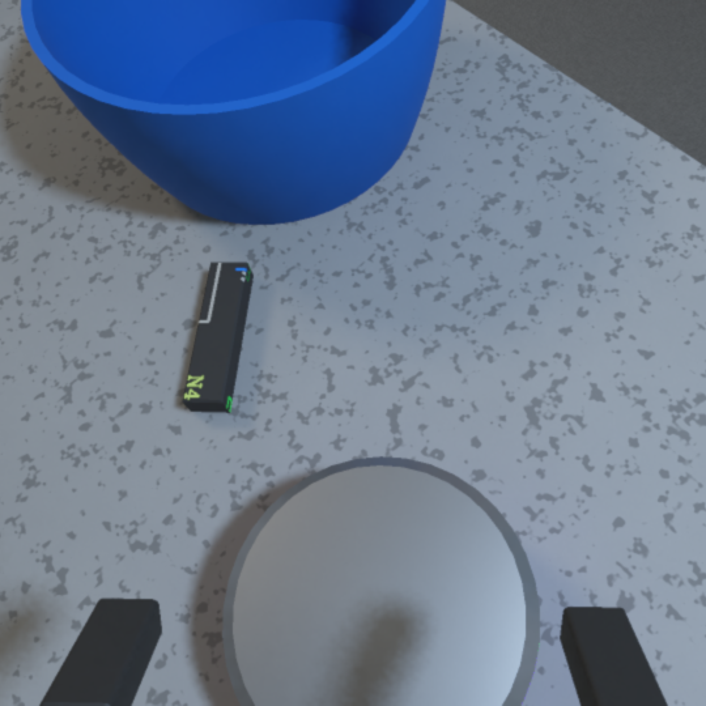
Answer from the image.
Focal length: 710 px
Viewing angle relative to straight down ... 28 deg
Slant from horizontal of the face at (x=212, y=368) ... 0 deg
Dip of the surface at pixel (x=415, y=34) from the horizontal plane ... 87 deg
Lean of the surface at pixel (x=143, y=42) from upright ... 15 deg
